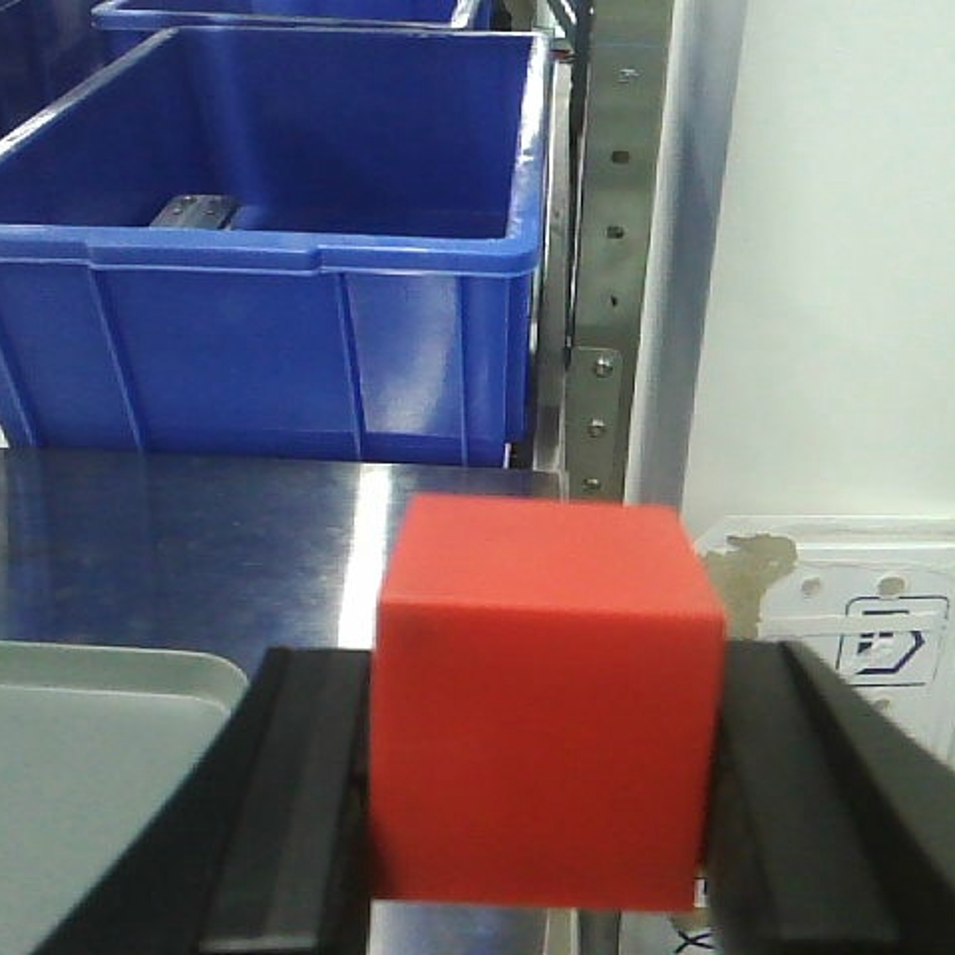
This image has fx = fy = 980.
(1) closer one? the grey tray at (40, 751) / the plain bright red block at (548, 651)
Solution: The plain bright red block
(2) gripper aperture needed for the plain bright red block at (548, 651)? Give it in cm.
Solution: 3 centimetres
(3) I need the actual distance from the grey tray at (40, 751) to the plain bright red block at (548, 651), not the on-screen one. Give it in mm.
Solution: 356 millimetres
